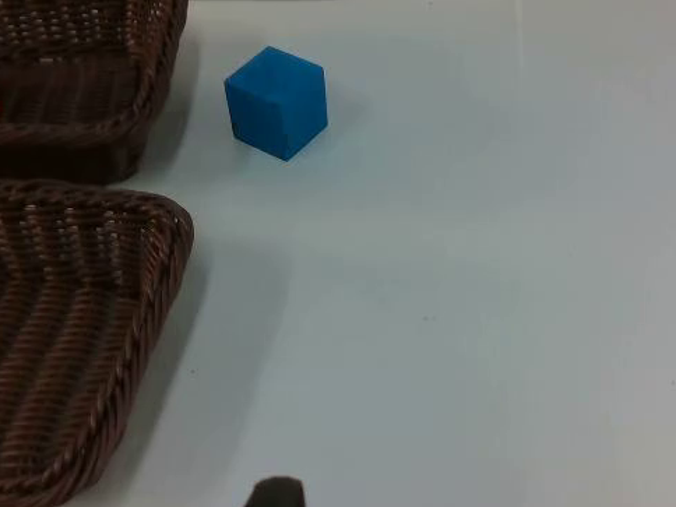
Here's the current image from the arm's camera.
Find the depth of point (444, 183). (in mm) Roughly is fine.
567 mm
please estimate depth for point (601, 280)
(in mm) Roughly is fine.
501 mm
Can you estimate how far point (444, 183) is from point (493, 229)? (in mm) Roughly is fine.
52 mm
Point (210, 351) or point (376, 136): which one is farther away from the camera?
point (376, 136)
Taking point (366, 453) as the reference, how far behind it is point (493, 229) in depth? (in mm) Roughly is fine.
105 mm
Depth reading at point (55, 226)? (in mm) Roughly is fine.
493 mm
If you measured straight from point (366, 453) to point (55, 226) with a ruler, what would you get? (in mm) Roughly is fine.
221 mm
